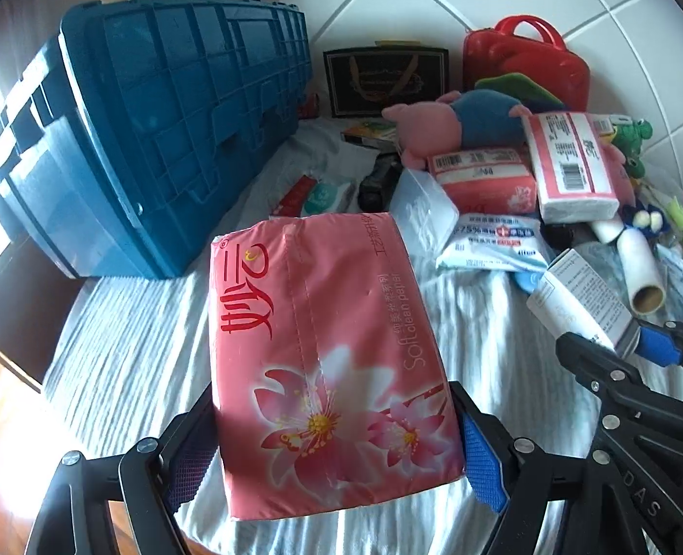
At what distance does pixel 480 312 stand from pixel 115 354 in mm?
363

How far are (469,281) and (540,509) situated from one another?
0.230 meters

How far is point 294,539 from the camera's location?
0.128 meters

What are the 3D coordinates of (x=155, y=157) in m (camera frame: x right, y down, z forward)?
(-0.155, -0.104, 0.202)

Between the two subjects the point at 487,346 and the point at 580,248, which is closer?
the point at 487,346

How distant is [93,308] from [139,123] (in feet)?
0.904

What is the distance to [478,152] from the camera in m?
0.308

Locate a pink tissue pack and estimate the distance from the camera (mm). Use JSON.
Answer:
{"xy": [323, 358], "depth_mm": 97}

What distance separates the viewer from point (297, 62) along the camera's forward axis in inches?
17.76

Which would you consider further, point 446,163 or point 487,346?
point 446,163

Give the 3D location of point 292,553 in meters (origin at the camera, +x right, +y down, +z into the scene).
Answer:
(-0.029, 0.164, 0.121)

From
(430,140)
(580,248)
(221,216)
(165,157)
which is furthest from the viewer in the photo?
(221,216)

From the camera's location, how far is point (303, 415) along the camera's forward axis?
0.088 metres

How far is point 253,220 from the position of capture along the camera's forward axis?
0.368 meters

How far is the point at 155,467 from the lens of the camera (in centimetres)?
5.7

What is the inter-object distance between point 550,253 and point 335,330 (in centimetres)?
25.1

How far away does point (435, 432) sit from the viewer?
0.283 ft

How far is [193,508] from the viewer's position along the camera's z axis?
0.143m

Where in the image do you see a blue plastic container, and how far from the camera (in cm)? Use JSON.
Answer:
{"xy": [162, 129], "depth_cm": 20.1}
